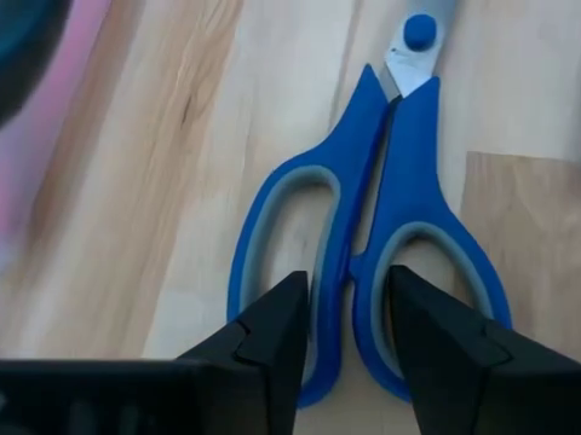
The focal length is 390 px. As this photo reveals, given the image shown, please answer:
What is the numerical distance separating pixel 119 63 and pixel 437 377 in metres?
0.127

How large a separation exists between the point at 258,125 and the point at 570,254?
0.271ft

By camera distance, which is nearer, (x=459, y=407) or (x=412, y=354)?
(x=459, y=407)

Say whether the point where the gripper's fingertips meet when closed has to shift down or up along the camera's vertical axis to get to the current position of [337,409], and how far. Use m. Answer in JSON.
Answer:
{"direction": "down", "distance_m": 0.025}

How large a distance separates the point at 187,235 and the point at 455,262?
0.229 ft

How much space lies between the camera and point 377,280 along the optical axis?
0.303 ft

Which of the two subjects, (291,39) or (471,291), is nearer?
(471,291)

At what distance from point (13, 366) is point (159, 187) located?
0.081 metres

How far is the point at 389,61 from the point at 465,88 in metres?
0.021

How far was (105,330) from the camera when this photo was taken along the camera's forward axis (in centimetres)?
11.1

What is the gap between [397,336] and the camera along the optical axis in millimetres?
93

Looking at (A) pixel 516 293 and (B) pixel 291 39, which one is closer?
(A) pixel 516 293

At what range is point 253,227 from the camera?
10.1 cm

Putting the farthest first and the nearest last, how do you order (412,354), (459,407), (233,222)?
(233,222) > (412,354) > (459,407)

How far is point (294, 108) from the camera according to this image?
0.354 feet

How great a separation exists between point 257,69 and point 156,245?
2.26 inches

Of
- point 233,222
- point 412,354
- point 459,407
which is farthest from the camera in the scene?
point 233,222

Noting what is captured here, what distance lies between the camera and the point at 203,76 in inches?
4.63

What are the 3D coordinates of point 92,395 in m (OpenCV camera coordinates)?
(-0.018, 0.016, 0.036)

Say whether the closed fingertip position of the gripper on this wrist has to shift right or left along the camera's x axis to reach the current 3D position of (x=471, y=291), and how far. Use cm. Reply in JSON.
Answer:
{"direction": "right", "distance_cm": 2.4}

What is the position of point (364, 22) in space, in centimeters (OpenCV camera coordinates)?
(2.1, -5.4, 10.8)

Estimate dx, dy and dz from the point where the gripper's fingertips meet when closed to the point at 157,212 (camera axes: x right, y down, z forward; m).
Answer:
(-0.054, -0.022, 0.005)

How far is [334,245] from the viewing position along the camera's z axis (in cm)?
9.5

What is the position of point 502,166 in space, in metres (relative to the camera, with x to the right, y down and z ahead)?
(0.050, -0.012, 0.089)

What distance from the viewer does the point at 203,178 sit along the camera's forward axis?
111 millimetres

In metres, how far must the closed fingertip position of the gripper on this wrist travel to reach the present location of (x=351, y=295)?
0.012

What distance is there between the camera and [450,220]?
0.294 ft
